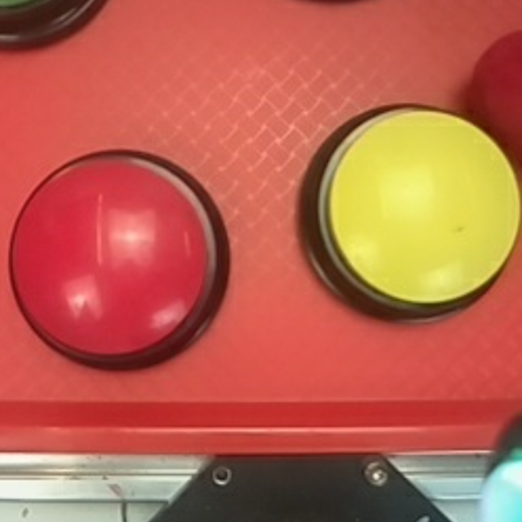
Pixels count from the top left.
Input: The red button width?
Output: approx. 3.0 in
Input: What depth would a depth sensor at the camera report for the red button?
Output: approx. 9.5 in
